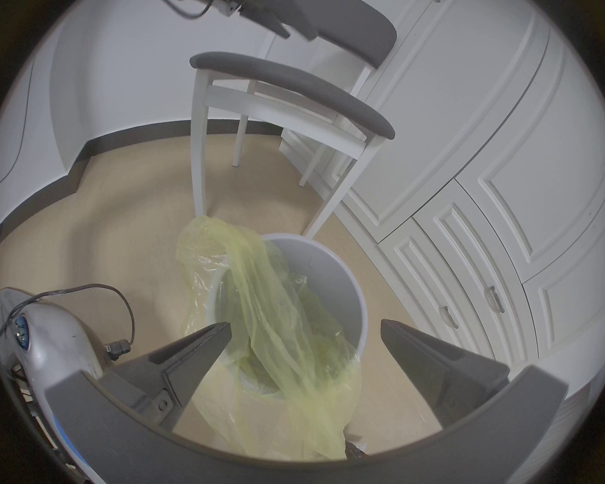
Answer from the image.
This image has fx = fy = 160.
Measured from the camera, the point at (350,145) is 11 inches away.
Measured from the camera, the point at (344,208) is 28 inches away.
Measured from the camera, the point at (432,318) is 20 inches away.
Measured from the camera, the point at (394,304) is 23 inches away.
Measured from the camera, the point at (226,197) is 22 inches away.
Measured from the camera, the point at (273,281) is 8 inches away.
